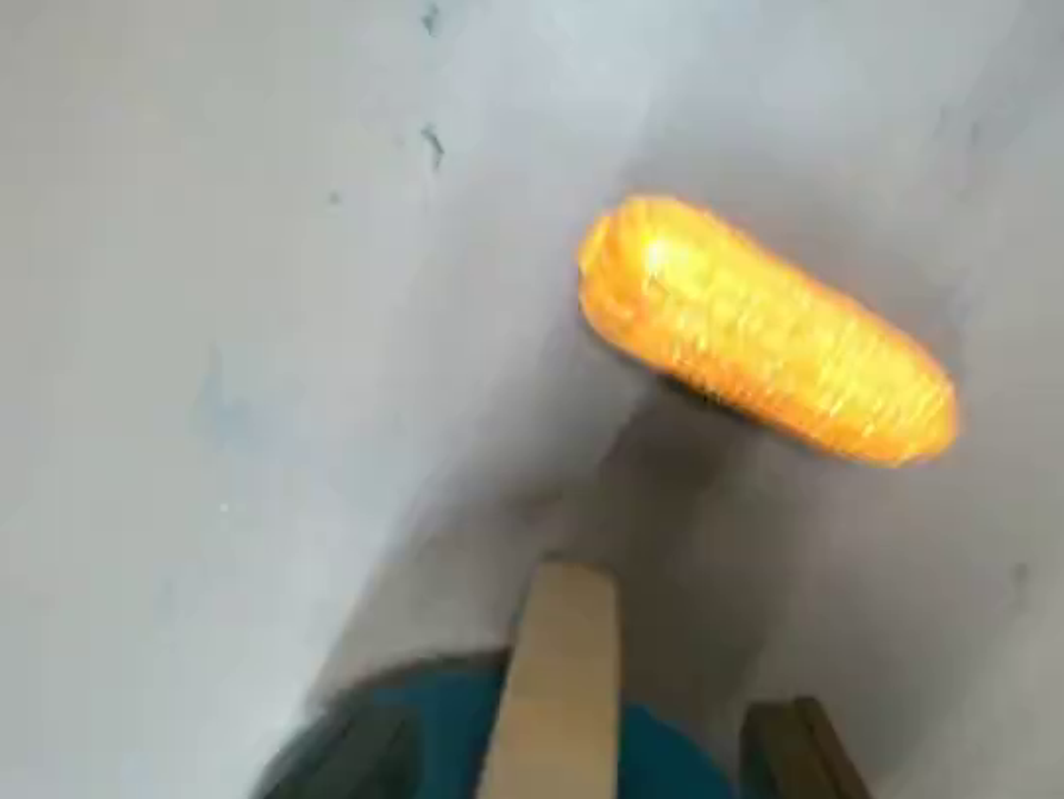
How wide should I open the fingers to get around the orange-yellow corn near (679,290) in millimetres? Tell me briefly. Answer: Approximately 43 mm.
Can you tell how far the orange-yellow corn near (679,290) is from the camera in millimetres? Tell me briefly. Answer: 210 mm.
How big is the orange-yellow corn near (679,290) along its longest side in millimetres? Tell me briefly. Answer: About 132 mm.
